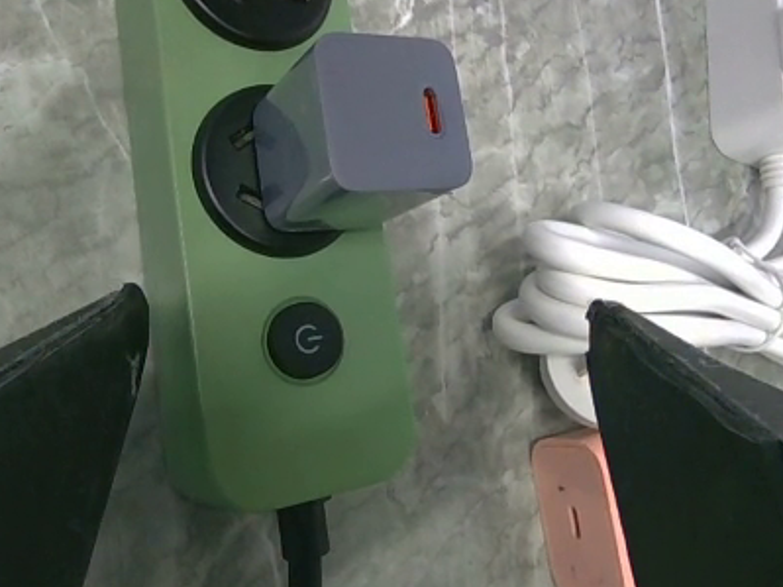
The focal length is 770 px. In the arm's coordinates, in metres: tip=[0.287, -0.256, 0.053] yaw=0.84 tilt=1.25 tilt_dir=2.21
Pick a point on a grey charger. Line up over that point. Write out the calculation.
Grey charger: pixel (362, 130)
Going straight down, the gripper lands at: (345, 320)
Gap right in the image ≈ -0.014 m (as if seen from straight overhead; perspective puts the point's pixel right of the landing spot)
Gap up in the image ≈ 0.025 m
Image right, in the arm's axes = (cos(yaw), sin(yaw)) = (cos(0.84), sin(0.84)) = (0.667, 0.745)
Image up, in the arm's axes = (-sin(yaw), cos(yaw)) = (-0.745, 0.667)
Move = gap right × image right + gap up × image up = -0.014 × (0.667, 0.745) + 0.025 × (-0.745, 0.667) = (-0.028, 0.006) m
Target = tip + move = (0.287, -0.256) + (-0.028, 0.006) = (0.259, -0.250) m
Distance to move = √((-0.028)² + 0.006²) = 0.029 m
Lined up before the move (within 0.02 m)? 0.029 ≥ 0.02, so no
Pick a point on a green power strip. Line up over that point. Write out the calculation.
Green power strip: pixel (256, 438)
Going straight down, the gripper lands at: (345, 320)
Gap right in the image ≈ -0.016 m
Gap up in the image ≈ -0.024 m
Image right, in the arm's axes = (cos(yaw), sin(yaw)) = (cos(0.84), sin(0.84)) = (0.667, 0.745)
Image up, in the arm's axes = (-sin(yaw), cos(yaw)) = (-0.745, 0.667)
Move = gap right × image right + gap up × image up = -0.016 × (0.667, 0.745) + (-0.024) × (-0.745, 0.667) = (0.007, -0.028) m
Target = tip + move = (0.287, -0.256) + (0.007, -0.028) = (0.294, -0.284) m
Distance to move = √(0.007² + (-0.028)²) = 0.029 m
Lined up before the move (within 0.02 m)? 0.029 ≥ 0.02, so no
